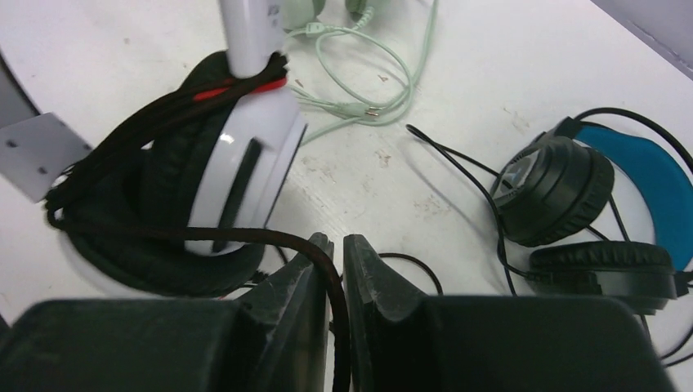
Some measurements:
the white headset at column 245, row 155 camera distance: 0.15m
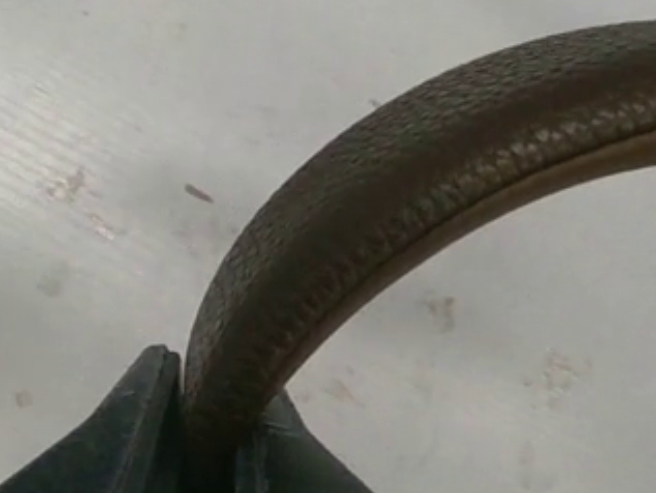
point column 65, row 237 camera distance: 0.36m
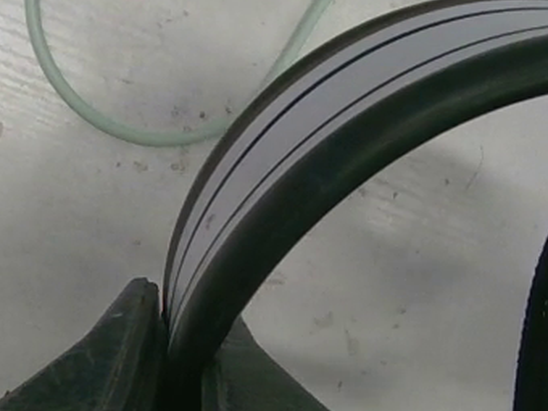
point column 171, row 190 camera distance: 0.23m
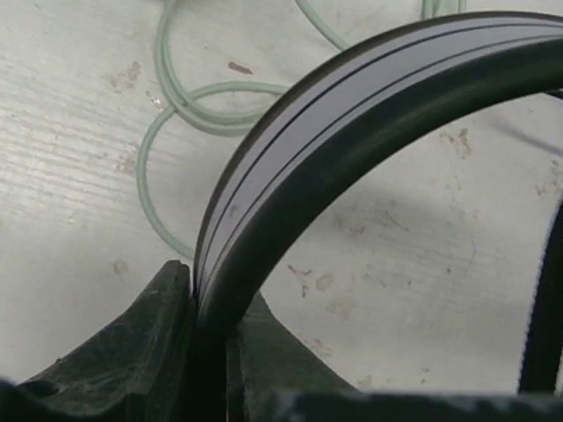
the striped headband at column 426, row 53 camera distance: 0.11m
